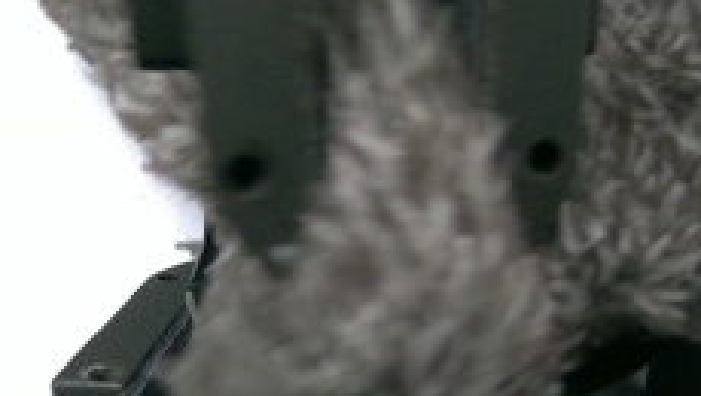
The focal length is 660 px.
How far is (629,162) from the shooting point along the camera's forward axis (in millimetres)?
61

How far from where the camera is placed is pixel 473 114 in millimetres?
49

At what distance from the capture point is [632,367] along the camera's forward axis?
0.10m

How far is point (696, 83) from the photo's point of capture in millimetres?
67

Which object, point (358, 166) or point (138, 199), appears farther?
point (138, 199)

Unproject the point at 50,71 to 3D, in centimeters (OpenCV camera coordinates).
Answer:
(-6.2, -2.6, 14.3)

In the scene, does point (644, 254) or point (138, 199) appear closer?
point (644, 254)

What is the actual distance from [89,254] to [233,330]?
0.246 ft

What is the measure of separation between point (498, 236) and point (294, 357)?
0.060 feet

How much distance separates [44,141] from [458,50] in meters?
0.11

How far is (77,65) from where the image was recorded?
0.14 meters

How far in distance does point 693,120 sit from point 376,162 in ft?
0.12

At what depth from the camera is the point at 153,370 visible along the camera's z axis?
6.7cm

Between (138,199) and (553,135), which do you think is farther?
(138,199)

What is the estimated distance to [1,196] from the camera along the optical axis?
0.412 ft

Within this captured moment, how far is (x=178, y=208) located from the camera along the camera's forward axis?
0.401 feet

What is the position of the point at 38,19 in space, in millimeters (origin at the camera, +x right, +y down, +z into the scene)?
(-69, -39, 152)

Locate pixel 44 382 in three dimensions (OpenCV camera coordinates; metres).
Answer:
(-0.048, 0.029, 0.105)

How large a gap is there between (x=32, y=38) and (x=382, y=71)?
0.12m

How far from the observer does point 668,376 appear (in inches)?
3.33

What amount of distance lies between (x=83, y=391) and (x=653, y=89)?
2.45 inches
